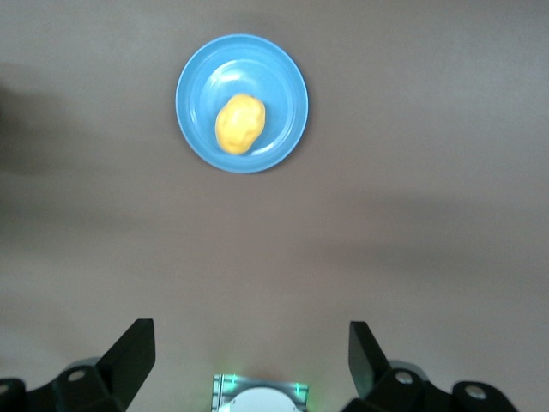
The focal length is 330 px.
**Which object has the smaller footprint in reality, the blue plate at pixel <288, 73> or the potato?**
potato

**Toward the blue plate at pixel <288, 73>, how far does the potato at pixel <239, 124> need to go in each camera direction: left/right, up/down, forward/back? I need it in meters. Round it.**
0.07 right, 0.08 up, 0.01 forward

